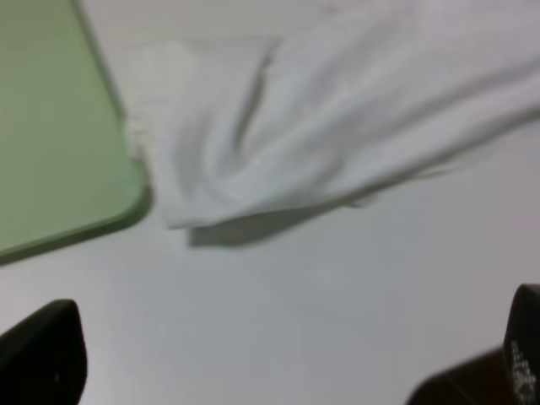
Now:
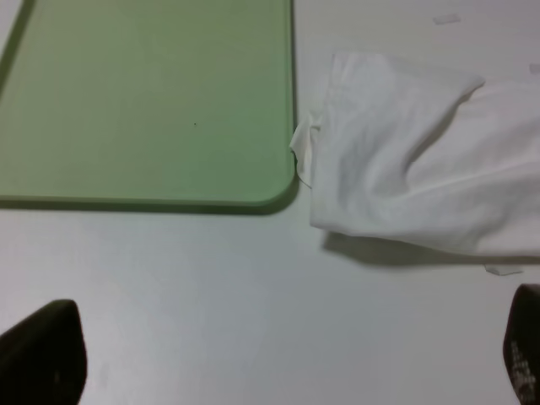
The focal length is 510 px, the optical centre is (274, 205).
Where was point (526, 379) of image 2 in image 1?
on the gripper
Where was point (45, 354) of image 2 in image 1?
on the gripper
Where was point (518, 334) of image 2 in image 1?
on the gripper
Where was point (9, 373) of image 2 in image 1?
on the gripper
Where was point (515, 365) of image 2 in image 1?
on the gripper
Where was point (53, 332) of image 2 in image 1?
on the gripper
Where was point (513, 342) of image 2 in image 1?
on the gripper
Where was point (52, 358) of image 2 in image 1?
on the gripper
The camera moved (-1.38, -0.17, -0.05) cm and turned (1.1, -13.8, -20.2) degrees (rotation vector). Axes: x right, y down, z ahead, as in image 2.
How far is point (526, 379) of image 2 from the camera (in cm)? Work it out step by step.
Match in image 1: it moves with the camera, so can't triangulate
Depth by eye ≈ 11.4 cm
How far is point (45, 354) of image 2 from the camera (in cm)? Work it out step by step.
Match in image 1: it moves with the camera, so can't triangulate
Depth by eye ≈ 10.6 cm
